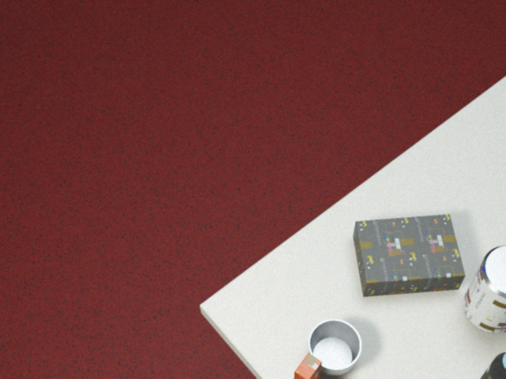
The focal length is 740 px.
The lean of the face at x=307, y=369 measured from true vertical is 90 deg.
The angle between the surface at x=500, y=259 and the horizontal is 0 deg.
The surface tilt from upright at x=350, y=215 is 90 deg.
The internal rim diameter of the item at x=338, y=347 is 61 mm.
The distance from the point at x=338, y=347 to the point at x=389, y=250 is 142 mm.
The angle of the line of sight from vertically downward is 33 deg.
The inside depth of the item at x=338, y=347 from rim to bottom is 41 mm.
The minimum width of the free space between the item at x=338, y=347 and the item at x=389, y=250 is 61 mm.
